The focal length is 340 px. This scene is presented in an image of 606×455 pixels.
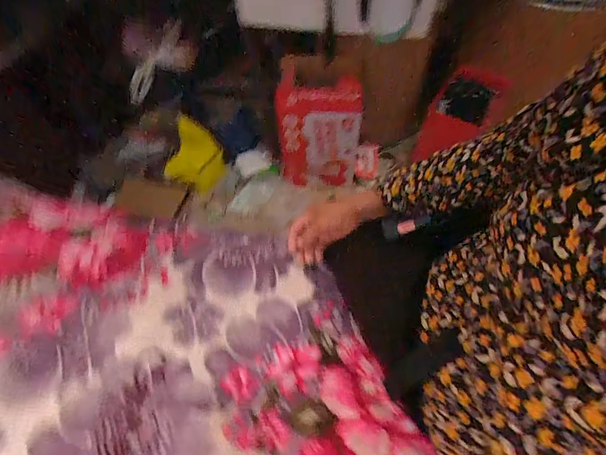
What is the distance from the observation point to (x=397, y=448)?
451 mm

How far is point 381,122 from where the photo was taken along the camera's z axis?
1097 millimetres

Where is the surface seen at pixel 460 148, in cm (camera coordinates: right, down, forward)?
(20.2, -10.1, 43.6)

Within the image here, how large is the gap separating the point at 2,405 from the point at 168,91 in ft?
2.50

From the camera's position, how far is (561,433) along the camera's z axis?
218 mm

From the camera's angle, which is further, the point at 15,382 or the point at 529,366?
the point at 15,382

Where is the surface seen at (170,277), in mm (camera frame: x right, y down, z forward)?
(-228, 86, 590)

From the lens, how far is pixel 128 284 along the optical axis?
0.58 meters

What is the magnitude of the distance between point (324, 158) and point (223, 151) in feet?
1.21

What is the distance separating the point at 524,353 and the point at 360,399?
30.0 centimetres

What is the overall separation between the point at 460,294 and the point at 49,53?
972 mm

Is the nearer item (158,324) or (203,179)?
(158,324)

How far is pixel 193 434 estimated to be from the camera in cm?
46.9

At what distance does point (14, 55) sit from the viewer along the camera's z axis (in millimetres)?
752

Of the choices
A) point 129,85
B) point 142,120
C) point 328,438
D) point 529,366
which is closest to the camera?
point 529,366

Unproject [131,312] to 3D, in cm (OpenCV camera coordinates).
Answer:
(-28.0, 13.9, 55.7)

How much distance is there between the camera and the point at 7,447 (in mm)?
461

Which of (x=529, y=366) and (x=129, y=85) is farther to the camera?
(x=129, y=85)

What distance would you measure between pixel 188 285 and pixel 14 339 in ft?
0.90

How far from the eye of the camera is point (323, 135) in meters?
0.99

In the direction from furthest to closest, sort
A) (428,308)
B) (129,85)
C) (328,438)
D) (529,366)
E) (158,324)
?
1. (129,85)
2. (158,324)
3. (328,438)
4. (428,308)
5. (529,366)

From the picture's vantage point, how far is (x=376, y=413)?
478 mm

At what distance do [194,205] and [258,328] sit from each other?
744 millimetres
